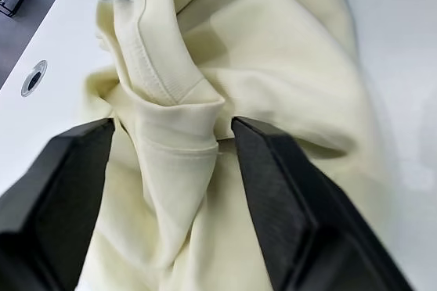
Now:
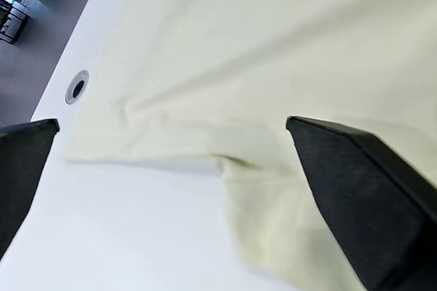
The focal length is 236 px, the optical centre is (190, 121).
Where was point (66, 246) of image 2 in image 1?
out of view
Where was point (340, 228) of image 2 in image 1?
on the gripper
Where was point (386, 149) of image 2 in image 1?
on the gripper
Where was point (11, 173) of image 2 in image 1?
on the gripper
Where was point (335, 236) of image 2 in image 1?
on the gripper
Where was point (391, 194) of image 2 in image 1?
on the gripper
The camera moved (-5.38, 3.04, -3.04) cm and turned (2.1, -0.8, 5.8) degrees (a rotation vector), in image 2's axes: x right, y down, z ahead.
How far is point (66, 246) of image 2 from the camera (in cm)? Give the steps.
Match in image 1: out of view, so can't triangulate
Estimated depth ≈ 26.3 cm
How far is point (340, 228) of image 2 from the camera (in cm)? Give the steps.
Match in image 1: it moves with the camera, so can't triangulate
Estimated depth ≈ 7.0 cm
